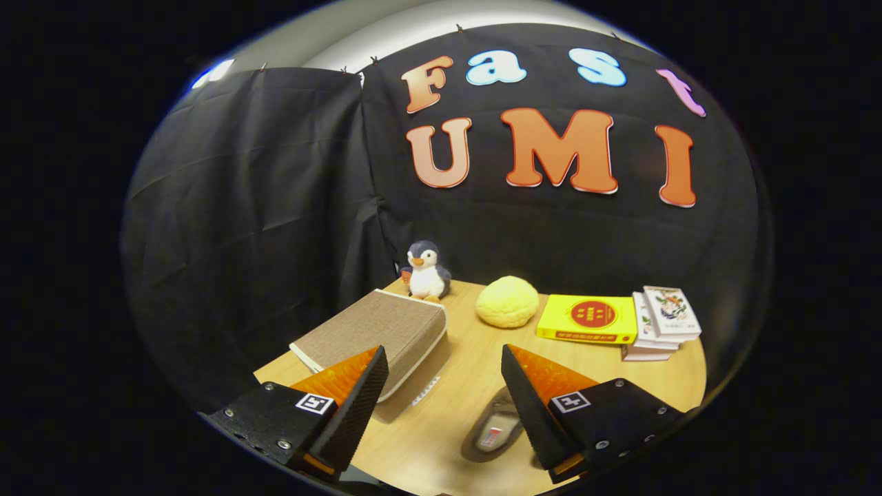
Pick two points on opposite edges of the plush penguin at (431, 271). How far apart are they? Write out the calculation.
Physical size ≈ 12.3 cm
Opposite edges: (412, 269), (449, 273)
Apparent size = √((449 − 412)² + (273 − 269)²) = 37 px
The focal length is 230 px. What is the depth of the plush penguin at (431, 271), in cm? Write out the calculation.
Distance from the camera = focal length × physical size ÷ apparent size = 230 × 12.3 ÷ 37 = 76.5 cm
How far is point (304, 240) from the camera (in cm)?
83.4
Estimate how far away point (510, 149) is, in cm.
67.4
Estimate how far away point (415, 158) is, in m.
0.906
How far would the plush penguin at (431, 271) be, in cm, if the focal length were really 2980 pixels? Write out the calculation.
Distance from the camera = focal length × physical size ÷ apparent size = 2980 × 12.3 ÷ 37 = 990.6 cm
